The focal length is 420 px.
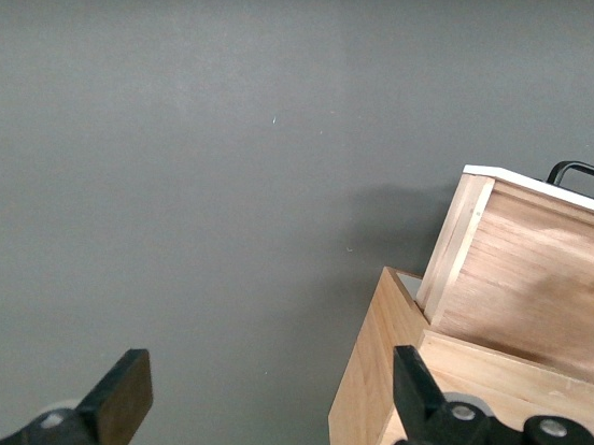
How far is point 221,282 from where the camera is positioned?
1.982ft

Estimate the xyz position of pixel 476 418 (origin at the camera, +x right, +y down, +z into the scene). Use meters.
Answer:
(0.044, 0.049, 0.102)

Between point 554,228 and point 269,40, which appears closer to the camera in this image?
point 554,228

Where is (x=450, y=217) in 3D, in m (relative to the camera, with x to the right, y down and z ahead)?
(0.165, -0.005, 0.446)

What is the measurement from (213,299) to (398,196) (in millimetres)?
303

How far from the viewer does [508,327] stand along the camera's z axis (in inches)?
18.60

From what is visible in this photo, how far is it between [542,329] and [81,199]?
2.010 ft

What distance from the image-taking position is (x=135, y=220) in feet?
1.925

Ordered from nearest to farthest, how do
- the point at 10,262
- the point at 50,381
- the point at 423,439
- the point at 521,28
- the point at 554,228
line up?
the point at 423,439, the point at 554,228, the point at 521,28, the point at 10,262, the point at 50,381

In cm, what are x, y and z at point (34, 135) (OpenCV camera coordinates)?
(-35.6, -11.8, 56.4)

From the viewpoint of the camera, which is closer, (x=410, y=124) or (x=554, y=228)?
(x=554, y=228)

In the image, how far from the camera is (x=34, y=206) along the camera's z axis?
58.6 cm

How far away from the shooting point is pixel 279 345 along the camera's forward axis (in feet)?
2.049

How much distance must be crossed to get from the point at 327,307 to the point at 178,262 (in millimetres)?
225

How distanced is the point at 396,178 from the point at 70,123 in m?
0.446

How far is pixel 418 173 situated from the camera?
1.844 ft

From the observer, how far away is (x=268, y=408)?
0.650 meters

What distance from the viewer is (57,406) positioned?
0.659m

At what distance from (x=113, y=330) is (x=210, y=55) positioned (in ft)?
1.385

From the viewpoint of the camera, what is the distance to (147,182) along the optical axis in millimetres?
574

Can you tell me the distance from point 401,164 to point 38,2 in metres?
0.514

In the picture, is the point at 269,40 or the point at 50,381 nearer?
the point at 269,40

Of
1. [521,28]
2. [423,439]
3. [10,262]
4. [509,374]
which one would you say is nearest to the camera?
[423,439]
